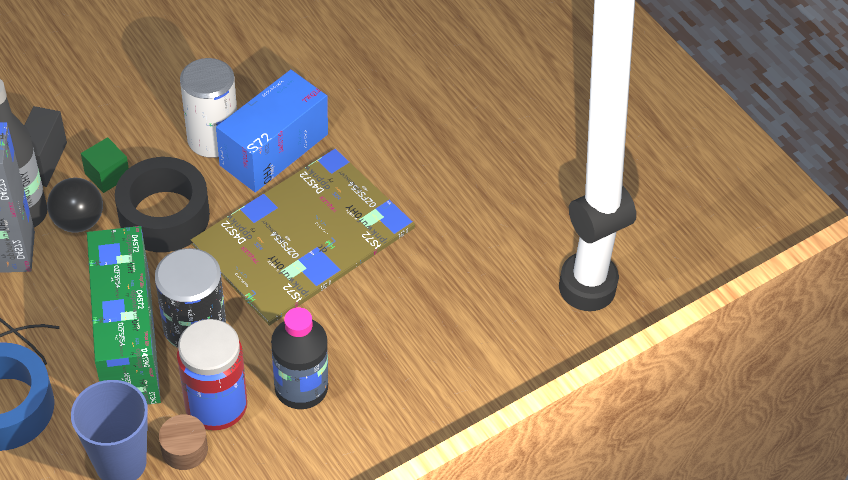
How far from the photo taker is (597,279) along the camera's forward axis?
6.475 ft

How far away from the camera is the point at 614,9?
5.452 ft

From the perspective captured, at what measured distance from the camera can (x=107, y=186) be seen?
208.1 cm

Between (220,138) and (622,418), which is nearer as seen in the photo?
(622,418)

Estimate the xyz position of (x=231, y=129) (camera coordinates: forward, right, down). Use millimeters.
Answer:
(2053, -237, -136)

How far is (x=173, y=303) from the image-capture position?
187.2 centimetres

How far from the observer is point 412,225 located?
6.763 feet

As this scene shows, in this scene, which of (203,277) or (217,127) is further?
(217,127)

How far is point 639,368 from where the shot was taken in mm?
1655

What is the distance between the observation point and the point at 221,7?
228.1cm

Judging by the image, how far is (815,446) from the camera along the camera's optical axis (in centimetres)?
220.7

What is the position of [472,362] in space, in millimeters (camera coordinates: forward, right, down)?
(1956, 57, 143)

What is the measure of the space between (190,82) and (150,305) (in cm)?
28.9

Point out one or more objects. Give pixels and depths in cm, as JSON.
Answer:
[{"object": "ball", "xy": [75, 205], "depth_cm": 199.8}]

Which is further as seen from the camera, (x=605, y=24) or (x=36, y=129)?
(x=36, y=129)

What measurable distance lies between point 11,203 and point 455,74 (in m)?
0.63

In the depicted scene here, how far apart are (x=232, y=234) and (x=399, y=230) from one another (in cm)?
20.4
